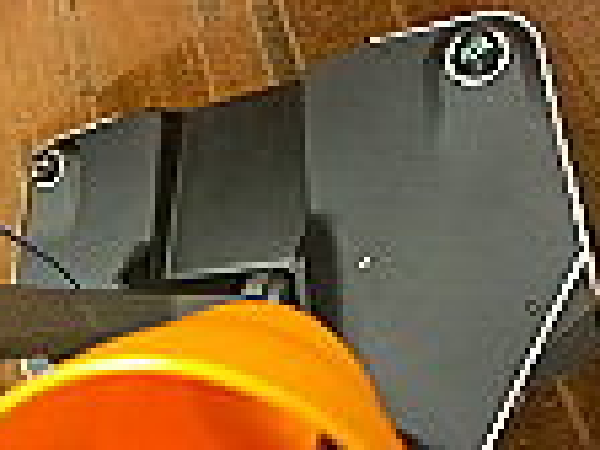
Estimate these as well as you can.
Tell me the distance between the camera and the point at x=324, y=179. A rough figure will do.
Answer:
About 473 mm.
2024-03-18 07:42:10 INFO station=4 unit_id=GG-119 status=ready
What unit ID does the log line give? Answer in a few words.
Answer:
GG-119
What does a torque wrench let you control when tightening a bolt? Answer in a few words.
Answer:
How much torque is applied
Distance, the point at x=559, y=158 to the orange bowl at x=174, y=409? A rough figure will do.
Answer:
About 369 mm.
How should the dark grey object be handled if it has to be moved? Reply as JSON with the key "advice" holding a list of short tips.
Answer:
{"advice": ["Check for anything attached before lifting", "Hold it by its solid outer body", "Move it slowly and set it down flat"]}
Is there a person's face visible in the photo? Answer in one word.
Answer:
No
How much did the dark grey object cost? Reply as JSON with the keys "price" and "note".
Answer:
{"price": null, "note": "The photo can't show what it cost."}
